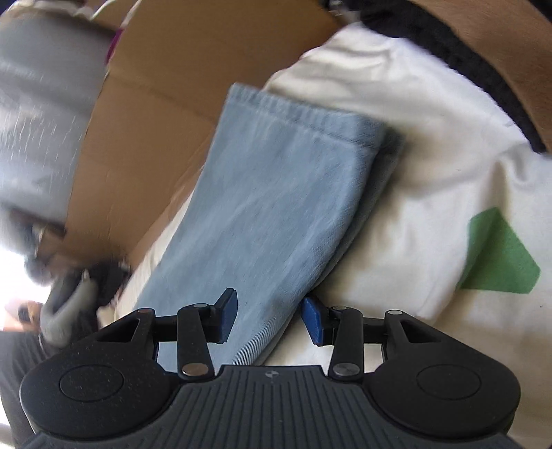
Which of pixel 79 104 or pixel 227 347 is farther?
pixel 79 104

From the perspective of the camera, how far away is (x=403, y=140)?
13.0 cm

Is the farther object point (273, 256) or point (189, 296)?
point (189, 296)

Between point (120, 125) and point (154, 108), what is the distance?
69 mm

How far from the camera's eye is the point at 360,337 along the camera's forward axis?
75mm

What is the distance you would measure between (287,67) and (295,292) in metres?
0.255

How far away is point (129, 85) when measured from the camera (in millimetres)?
251

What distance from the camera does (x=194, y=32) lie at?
0.661ft

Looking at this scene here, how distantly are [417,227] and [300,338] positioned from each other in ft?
0.326

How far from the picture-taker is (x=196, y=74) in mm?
253

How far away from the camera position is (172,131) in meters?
0.329

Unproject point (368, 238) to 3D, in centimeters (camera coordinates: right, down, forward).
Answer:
(5.4, 0.1, 14.2)

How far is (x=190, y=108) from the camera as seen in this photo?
29.7 centimetres

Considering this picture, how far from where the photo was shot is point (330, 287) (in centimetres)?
15.2

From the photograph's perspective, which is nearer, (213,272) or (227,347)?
(227,347)

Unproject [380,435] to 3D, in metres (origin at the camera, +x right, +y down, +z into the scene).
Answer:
(0.020, 0.039, 0.035)

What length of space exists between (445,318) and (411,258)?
0.036m

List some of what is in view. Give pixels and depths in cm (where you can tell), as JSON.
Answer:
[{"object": "hem", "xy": [304, 114]}, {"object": "jeans", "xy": [276, 207], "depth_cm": 19.4}, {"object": "sheet", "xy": [414, 173], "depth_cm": 12.6}]
